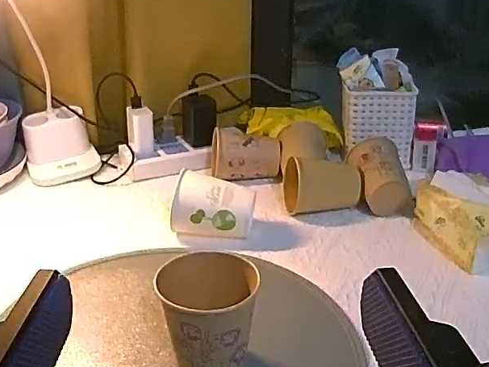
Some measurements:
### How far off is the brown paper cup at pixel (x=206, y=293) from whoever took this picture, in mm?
approximately 371 millimetres

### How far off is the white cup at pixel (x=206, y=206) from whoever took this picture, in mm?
approximately 519 millimetres

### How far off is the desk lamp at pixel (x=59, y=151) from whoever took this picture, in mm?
approximately 693 millimetres

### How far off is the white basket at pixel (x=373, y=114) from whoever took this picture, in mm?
approximately 658 millimetres

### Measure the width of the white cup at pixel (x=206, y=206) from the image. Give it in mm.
approximately 86 millimetres

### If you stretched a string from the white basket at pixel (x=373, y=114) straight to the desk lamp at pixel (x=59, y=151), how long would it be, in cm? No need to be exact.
approximately 45 centimetres

